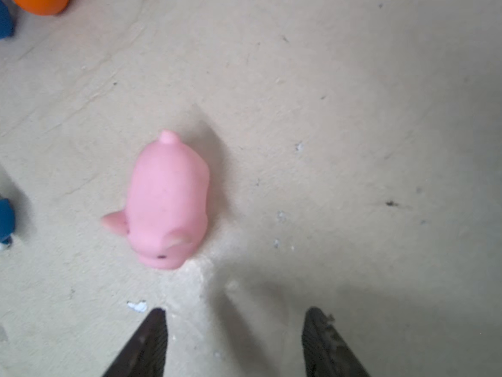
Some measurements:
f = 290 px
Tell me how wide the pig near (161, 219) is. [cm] about 3.2 cm
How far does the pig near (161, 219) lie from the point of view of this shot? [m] about 0.101 m
